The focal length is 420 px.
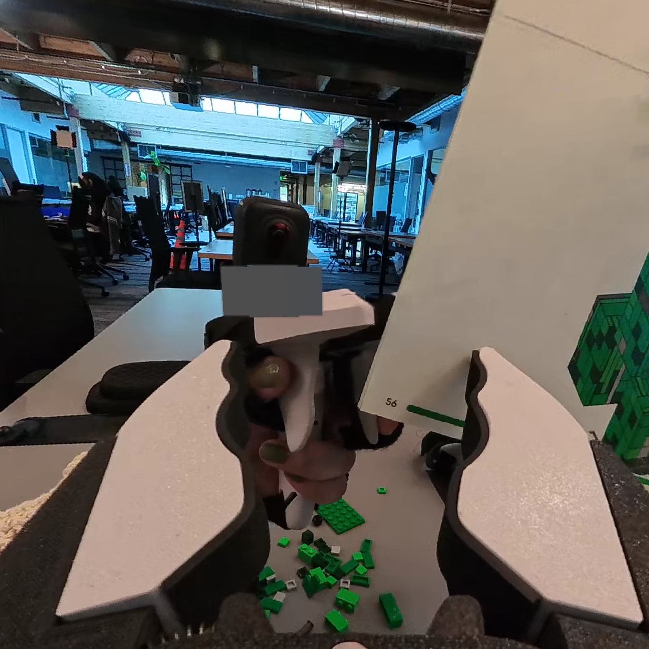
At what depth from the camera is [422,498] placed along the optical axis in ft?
1.420

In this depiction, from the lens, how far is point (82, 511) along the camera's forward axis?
7.2 cm

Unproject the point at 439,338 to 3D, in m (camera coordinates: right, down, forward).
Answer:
(0.038, 0.006, 0.132)

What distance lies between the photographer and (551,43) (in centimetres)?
12.9

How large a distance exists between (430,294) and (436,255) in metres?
0.012

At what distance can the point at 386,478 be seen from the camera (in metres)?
0.467

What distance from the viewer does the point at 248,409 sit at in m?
0.177

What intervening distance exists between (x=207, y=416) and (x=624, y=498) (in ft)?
0.275

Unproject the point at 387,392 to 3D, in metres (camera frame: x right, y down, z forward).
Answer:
(0.021, 0.023, 0.134)

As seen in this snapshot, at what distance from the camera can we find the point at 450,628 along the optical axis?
0.165 ft

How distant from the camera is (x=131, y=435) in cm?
8.9

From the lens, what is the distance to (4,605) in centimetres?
5.8

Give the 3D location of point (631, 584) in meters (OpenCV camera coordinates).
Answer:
(0.045, 0.038, 0.054)

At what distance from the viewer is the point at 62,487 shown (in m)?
0.077

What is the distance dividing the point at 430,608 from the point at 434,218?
12.21 inches
